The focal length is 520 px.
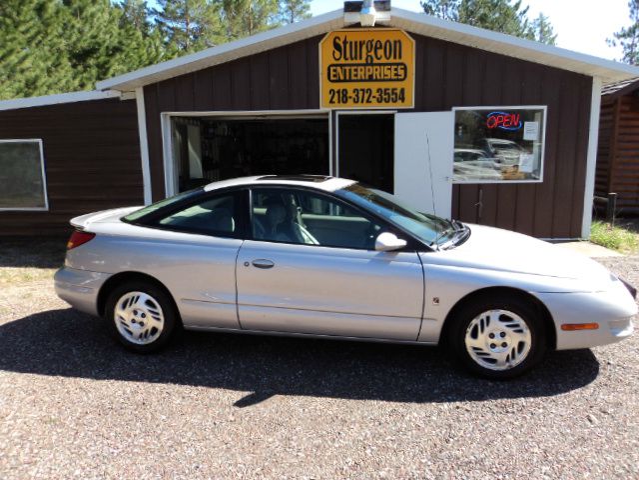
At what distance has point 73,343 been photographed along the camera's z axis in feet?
15.3

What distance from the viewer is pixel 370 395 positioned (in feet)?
12.0

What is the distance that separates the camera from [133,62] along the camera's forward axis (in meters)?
23.5

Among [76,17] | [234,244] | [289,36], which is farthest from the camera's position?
[76,17]

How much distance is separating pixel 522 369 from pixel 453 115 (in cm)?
561

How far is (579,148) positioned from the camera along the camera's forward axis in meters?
8.64

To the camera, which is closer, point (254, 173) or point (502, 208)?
point (502, 208)

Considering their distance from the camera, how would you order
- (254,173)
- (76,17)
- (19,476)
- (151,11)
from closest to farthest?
(19,476), (254,173), (76,17), (151,11)

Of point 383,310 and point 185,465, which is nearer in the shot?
point 185,465

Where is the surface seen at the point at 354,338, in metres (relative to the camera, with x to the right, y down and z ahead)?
(0.27, 0.75, 3.95)

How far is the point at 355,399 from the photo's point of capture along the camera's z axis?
142 inches

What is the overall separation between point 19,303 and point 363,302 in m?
4.22

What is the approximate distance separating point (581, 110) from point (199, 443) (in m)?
8.11

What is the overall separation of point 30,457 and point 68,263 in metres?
1.92

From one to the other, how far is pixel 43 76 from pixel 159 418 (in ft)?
64.4

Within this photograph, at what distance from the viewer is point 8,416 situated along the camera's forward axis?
3404 mm

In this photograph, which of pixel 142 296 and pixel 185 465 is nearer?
pixel 185 465

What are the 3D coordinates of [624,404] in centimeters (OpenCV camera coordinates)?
(205, 110, 349)

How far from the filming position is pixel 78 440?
3117 millimetres

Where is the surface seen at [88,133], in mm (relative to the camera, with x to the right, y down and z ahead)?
(-4187, -1926, 9422)

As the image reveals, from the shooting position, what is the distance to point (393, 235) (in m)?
3.86

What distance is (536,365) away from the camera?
149 inches

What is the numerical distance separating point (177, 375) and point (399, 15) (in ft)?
20.9
